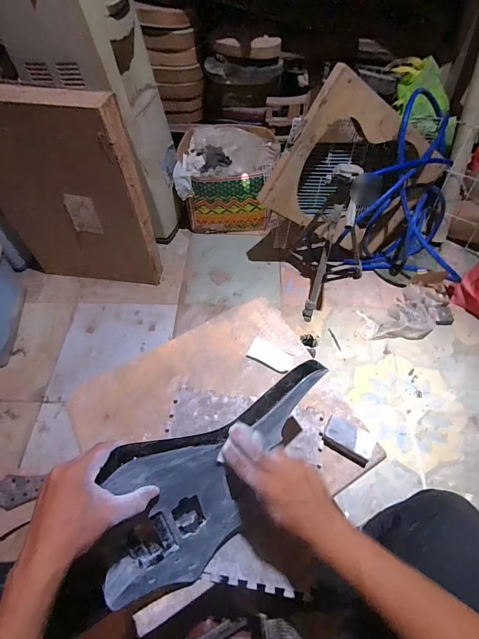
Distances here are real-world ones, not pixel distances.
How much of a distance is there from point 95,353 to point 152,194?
61.6 cm

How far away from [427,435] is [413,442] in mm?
55

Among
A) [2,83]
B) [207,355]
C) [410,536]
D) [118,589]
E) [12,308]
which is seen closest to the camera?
[118,589]

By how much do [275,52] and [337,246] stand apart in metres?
0.79

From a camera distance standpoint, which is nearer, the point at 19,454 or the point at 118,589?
the point at 118,589

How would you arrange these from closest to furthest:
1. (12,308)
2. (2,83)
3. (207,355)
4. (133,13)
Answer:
(207,355) < (2,83) < (133,13) < (12,308)

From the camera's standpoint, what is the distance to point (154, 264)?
4.215 ft

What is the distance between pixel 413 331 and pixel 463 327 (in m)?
0.23

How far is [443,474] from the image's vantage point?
996 mm

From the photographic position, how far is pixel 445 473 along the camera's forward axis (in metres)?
1.00

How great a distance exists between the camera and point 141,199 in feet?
3.66

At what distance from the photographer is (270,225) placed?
60.16 inches

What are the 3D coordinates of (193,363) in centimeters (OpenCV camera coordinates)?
(-10.3, 9.7, 77.0)

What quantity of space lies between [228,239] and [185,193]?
30.9cm

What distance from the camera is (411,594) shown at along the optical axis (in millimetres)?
359

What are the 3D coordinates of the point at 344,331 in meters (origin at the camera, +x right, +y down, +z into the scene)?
(0.390, 0.044, 1.272)

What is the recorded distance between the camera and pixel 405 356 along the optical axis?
1.20 meters

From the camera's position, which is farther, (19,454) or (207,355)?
(19,454)

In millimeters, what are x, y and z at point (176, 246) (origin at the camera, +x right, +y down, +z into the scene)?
(-271, -315, 1487)

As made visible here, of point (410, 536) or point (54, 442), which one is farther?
point (54, 442)

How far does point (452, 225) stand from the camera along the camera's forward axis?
136.9 cm

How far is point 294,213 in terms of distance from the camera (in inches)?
46.71

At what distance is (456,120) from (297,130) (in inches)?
25.88
